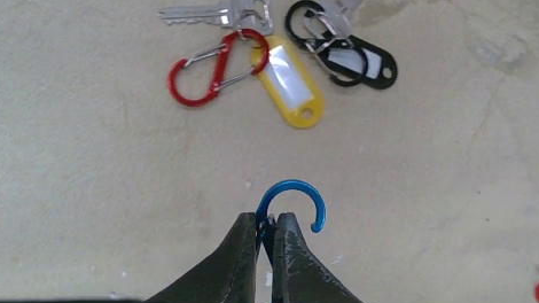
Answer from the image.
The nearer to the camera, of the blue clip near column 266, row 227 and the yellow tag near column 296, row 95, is the blue clip.
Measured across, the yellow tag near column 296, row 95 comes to 2 centimeters.
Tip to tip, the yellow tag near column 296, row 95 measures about 4 centimeters.
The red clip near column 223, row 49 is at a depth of 21 centimeters.
